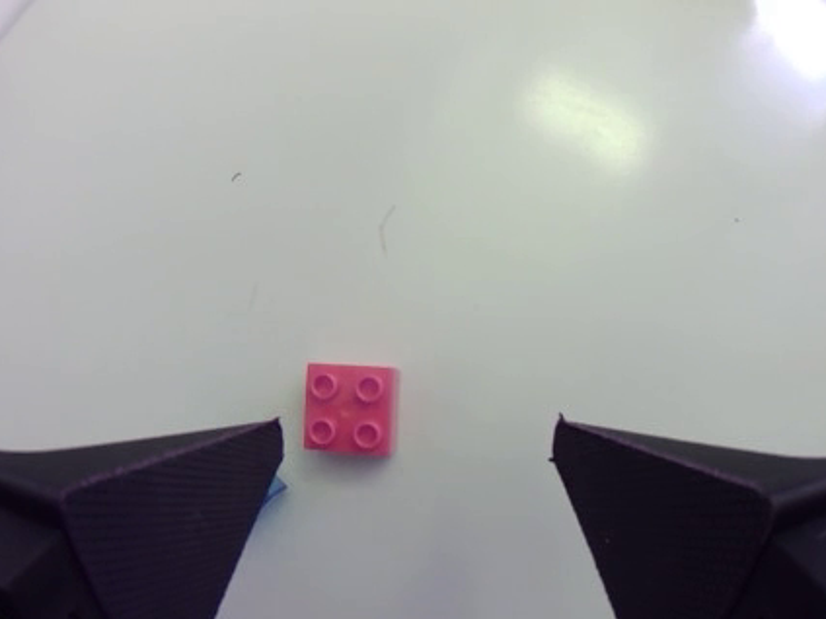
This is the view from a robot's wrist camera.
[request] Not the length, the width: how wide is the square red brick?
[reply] approx. 0.032 m
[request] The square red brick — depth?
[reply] approx. 0.156 m
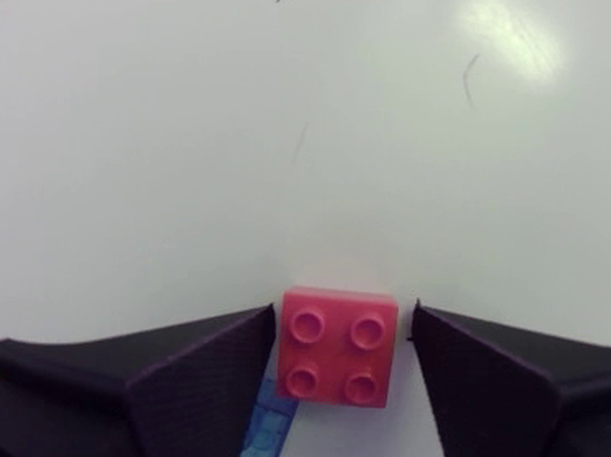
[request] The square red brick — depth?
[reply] approx. 0.099 m
